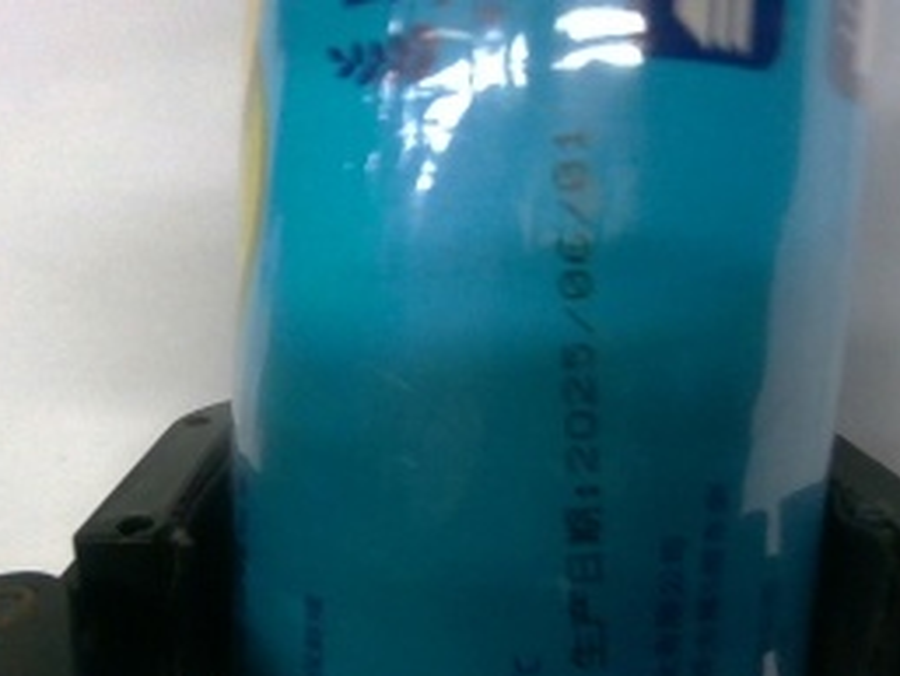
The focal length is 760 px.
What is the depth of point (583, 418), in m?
0.057
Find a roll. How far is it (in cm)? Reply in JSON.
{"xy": [530, 352], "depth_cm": 5.6}
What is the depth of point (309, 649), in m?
0.065
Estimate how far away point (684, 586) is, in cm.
6.1
